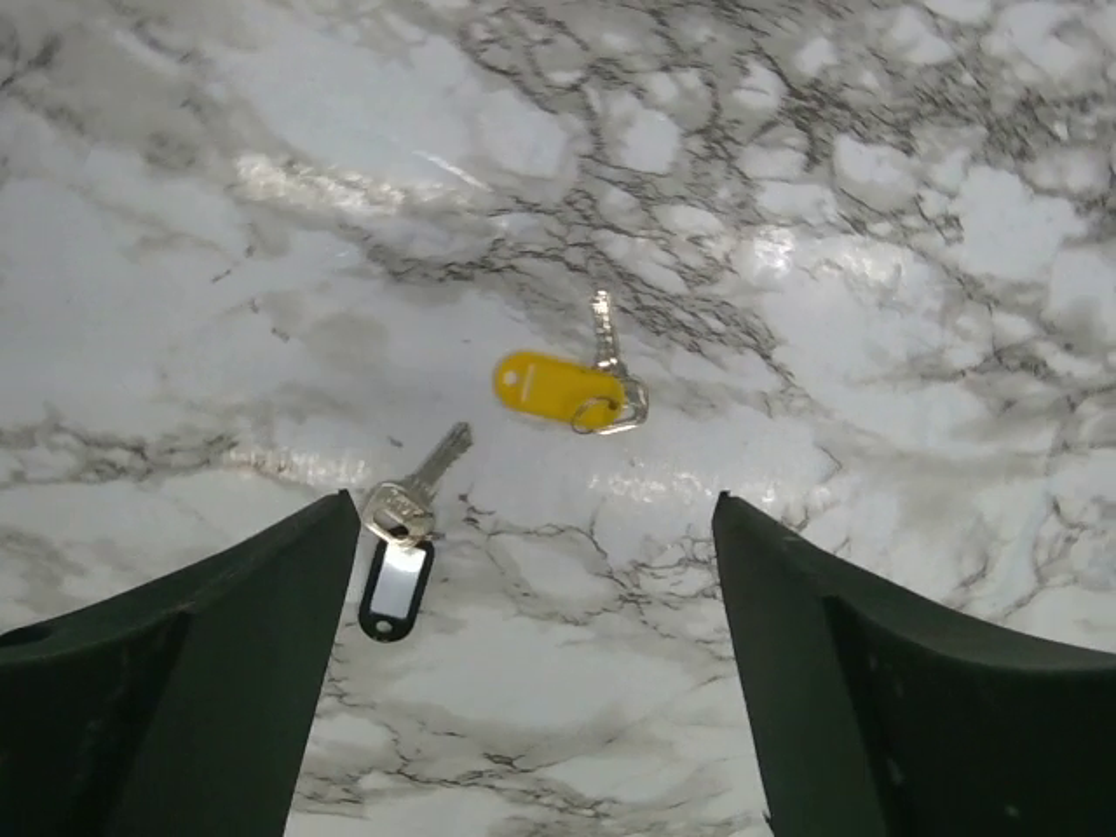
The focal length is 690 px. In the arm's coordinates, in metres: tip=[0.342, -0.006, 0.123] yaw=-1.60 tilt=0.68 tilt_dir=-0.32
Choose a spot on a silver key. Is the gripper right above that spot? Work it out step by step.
Silver key: at (396, 515)
Spot straight below the gripper: (479, 411)
Error right in the image ≈ -0.032 m
Error up in the image ≈ -0.038 m
Image right, in the arm's axes = (cos(yaw), sin(yaw)) = (cos(-1.60), sin(-1.60)) = (-0.029, -1.000)
Image up, in the arm's axes = (-sin(yaw), cos(yaw)) = (1.000, -0.029)
Move = error right * image right + error up * image up = -0.032 * (-0.029, -1.000) + (-0.038) * (1.000, -0.029) = (-0.037, 0.033) m
Goal = tip + move = (0.342, -0.006) + (-0.037, 0.033) = (0.305, 0.027) m
Distance to move = sqrt((-0.037)^2 + 0.033^2) = 0.050 m
Lined up (within 0.02 m)? 0.050 >= 0.02, so no
